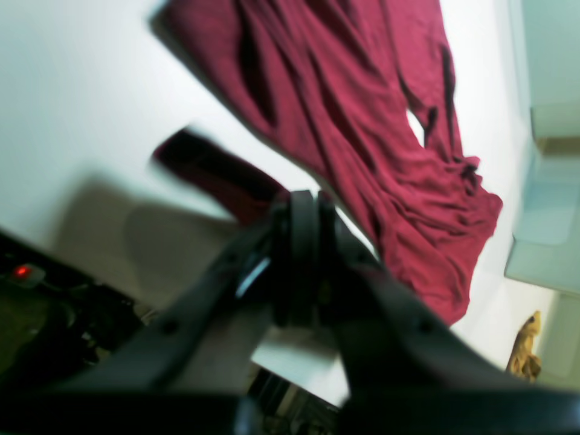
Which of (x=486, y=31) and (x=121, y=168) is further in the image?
(x=486, y=31)

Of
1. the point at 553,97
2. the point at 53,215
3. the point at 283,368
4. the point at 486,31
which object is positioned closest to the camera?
the point at 53,215

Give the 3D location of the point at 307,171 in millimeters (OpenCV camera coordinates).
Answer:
(17, -42, 303)

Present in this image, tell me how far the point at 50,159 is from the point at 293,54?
175 millimetres

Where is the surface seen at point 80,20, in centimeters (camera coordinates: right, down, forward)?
(-11.3, -10.6, 18.0)

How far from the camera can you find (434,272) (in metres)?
0.52

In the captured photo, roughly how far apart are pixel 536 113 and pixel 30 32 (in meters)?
0.92

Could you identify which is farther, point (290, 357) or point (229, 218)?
point (290, 357)

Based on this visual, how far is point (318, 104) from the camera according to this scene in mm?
280

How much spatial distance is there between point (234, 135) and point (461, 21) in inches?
16.21

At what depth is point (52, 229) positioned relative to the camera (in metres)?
0.19

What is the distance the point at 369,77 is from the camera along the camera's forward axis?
32.6 centimetres

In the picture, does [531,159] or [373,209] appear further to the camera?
[531,159]

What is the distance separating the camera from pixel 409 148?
1.291 ft

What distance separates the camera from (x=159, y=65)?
210 mm

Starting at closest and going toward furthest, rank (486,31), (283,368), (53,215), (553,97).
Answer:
1. (53,215)
2. (283,368)
3. (486,31)
4. (553,97)

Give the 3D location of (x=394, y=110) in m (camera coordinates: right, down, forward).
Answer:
(0.115, -0.117, 0.356)

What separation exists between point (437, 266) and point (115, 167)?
47.6cm

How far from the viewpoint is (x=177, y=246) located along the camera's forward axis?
236mm

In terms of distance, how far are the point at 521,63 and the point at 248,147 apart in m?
0.68

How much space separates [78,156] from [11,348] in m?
0.90

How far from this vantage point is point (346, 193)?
0.33m

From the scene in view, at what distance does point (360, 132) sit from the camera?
342mm
